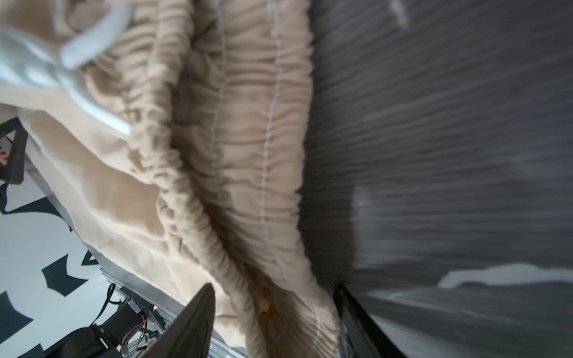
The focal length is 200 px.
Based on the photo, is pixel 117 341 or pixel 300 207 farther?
pixel 117 341

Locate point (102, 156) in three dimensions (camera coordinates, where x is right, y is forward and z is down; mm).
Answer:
(-87, 102, -12)

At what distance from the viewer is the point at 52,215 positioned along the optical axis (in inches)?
22.74

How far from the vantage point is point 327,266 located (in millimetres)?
90

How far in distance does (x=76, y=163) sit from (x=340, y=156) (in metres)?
0.162

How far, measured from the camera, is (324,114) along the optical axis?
0.061 metres

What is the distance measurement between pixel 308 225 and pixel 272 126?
1.76 inches

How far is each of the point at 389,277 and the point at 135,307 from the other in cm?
55.6

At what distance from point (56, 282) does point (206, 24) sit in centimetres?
85.5

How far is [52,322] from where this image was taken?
0.557m

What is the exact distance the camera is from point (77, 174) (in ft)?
0.421

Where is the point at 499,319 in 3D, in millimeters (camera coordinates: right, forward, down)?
(68, 61, 39)

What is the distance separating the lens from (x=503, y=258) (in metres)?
0.053

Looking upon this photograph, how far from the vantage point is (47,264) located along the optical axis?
562mm

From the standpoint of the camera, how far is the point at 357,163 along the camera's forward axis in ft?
0.205

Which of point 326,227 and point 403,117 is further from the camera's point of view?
point 326,227

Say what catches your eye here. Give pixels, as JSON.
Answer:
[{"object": "gathered waistband", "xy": [263, 217]}]

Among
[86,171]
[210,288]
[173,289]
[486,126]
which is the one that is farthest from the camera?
[173,289]
